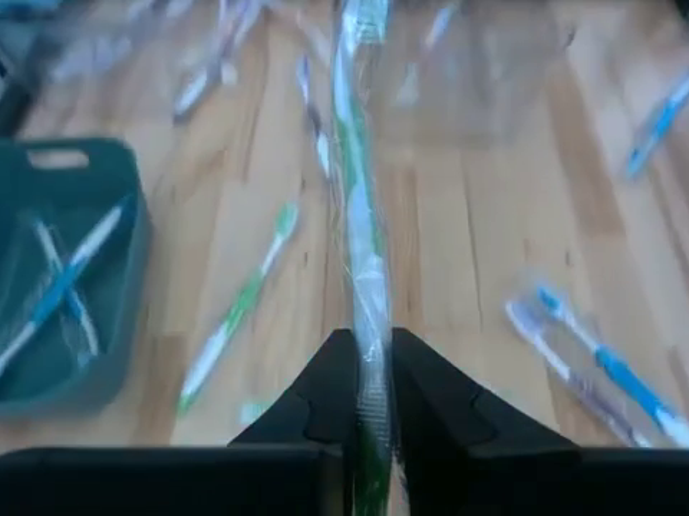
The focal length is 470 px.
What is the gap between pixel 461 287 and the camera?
37.1cm

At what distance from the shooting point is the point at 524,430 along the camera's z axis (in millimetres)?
62

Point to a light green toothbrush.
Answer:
(356, 185)

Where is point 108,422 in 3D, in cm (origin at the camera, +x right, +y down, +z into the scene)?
(-16.4, 11.4, 31.6)

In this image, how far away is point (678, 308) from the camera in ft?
1.18

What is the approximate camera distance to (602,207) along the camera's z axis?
41.1 centimetres

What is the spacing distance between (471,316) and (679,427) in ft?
0.49

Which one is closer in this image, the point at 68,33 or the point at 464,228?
the point at 464,228

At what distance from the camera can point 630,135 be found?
0.46 metres

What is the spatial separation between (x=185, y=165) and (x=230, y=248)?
0.11 m

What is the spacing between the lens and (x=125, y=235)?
0.39 metres

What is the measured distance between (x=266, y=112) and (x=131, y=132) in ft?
0.45

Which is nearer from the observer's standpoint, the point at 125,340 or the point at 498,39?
the point at 125,340

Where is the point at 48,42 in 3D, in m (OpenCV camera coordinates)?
(-0.336, -0.245, 0.516)

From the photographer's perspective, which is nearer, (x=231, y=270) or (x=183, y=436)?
(x=183, y=436)

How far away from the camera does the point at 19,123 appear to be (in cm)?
46.5

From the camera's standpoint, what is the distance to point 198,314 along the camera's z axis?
358 mm

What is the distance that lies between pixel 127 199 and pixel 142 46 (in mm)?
248
